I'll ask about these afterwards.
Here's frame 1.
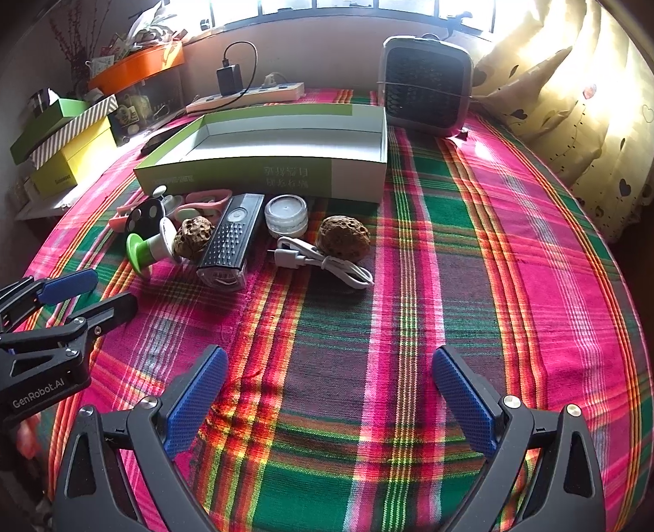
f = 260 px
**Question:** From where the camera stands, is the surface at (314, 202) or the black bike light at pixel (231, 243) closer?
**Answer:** black bike light at pixel (231, 243)

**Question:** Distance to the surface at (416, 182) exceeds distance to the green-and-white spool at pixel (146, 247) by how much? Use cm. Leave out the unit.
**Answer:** 7.4

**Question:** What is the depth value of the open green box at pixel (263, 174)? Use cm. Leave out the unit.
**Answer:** 18.2

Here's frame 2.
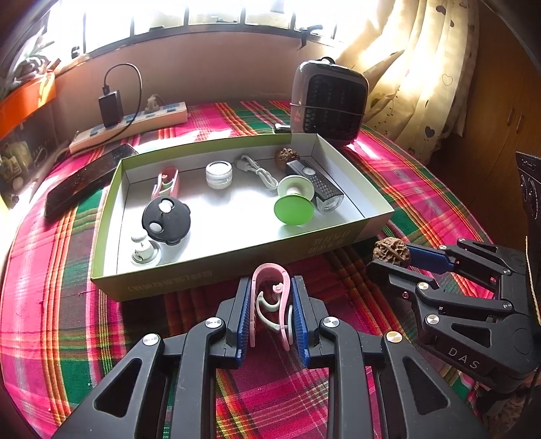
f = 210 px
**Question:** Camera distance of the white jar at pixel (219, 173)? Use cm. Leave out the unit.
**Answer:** 19.4

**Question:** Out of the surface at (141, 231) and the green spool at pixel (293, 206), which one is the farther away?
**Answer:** green spool at pixel (293, 206)

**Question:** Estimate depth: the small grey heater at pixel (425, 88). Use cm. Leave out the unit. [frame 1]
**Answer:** 23.6

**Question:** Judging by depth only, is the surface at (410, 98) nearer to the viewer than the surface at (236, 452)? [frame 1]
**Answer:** no

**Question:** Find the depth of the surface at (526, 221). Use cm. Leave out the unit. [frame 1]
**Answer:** 17.8

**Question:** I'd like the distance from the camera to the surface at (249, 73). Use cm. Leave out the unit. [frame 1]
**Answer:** 50.5

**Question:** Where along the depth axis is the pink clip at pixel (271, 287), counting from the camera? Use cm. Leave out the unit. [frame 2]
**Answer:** 11.9

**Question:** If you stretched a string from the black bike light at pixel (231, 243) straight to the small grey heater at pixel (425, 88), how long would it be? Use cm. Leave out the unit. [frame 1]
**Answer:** 28.0

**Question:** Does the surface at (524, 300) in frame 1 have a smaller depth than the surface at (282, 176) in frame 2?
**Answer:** yes

